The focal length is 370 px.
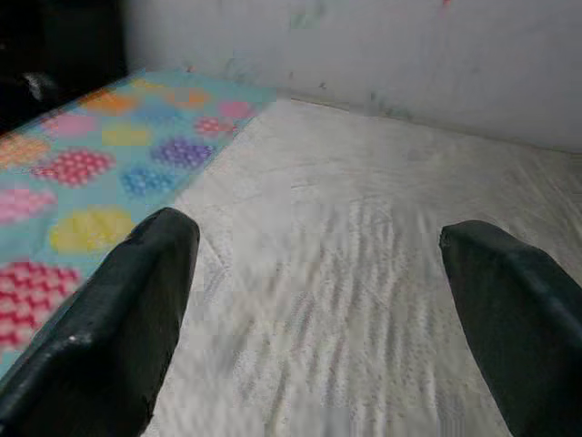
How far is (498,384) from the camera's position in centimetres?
7.8

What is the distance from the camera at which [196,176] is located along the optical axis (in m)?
0.861

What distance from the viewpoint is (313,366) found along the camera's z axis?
1.632 ft

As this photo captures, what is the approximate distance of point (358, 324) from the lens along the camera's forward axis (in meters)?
0.564

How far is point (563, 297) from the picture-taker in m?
0.063

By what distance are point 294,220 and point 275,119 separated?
539mm

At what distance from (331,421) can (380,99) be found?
1145 millimetres

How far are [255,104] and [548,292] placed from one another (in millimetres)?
1278

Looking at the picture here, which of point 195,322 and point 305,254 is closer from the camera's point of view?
point 195,322

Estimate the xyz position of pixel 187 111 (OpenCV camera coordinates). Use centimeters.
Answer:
(-31.6, -31.8, 114.5)

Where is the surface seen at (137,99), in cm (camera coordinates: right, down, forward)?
(-47.8, -36.0, 116.2)

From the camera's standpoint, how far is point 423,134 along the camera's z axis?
1.247 meters

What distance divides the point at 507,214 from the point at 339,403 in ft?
2.208

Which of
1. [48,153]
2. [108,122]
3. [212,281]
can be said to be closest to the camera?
[212,281]

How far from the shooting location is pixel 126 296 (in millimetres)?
61

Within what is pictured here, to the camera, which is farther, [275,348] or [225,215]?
[225,215]

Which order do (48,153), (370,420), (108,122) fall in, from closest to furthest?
(370,420), (48,153), (108,122)

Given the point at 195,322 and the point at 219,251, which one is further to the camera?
the point at 219,251

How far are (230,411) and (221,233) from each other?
1.102 feet

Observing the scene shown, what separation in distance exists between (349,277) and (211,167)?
449 mm

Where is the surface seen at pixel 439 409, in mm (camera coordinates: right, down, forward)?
(190, 247, 469)

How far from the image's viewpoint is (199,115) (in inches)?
44.56

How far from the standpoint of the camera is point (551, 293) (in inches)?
2.53
